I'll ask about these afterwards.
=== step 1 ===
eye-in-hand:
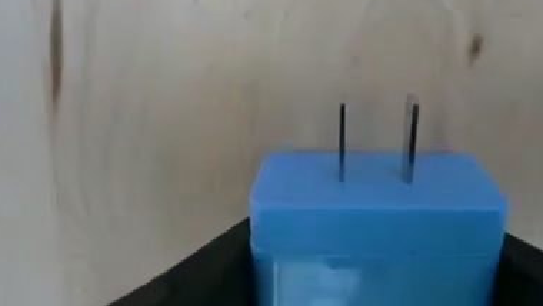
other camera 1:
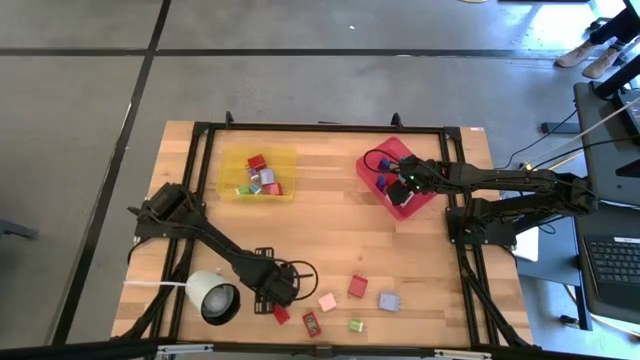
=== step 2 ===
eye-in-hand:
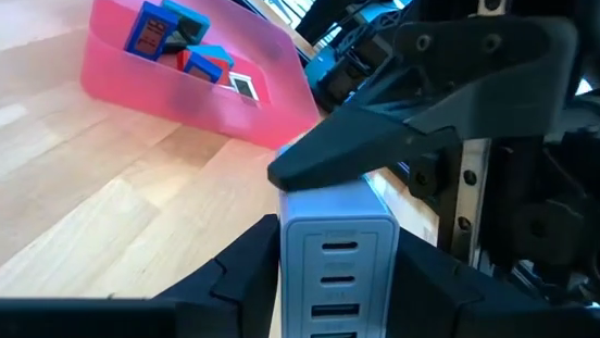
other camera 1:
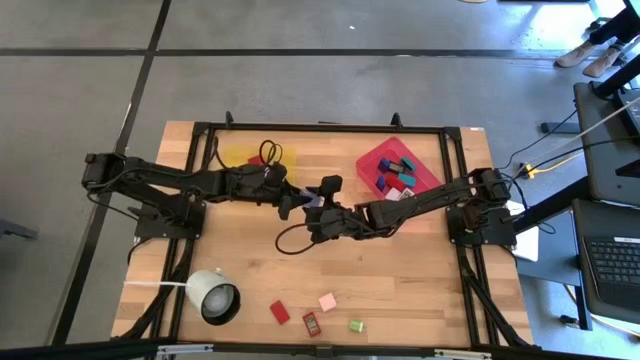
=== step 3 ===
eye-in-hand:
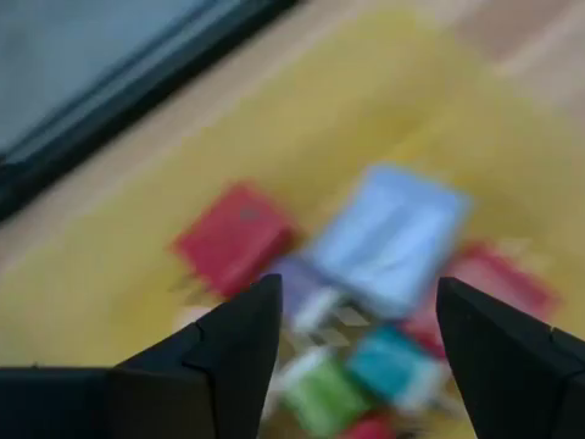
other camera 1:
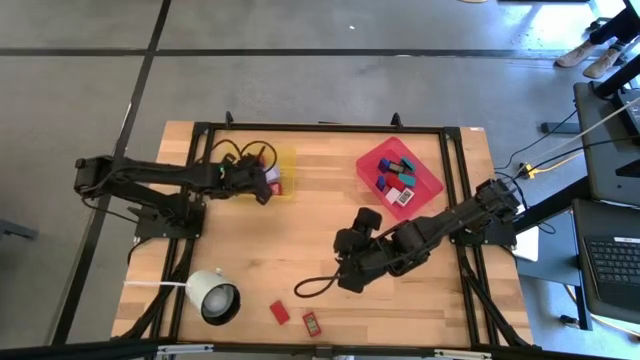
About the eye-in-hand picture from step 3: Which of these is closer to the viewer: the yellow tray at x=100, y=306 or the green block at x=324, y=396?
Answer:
the green block
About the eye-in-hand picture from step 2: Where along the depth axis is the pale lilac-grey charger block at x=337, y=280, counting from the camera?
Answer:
8.3 cm
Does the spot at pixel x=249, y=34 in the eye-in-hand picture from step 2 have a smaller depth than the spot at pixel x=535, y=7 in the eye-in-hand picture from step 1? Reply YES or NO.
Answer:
NO
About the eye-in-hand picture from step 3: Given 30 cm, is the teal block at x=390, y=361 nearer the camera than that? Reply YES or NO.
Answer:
YES
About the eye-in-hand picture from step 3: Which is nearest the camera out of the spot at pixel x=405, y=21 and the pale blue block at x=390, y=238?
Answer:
the pale blue block at x=390, y=238
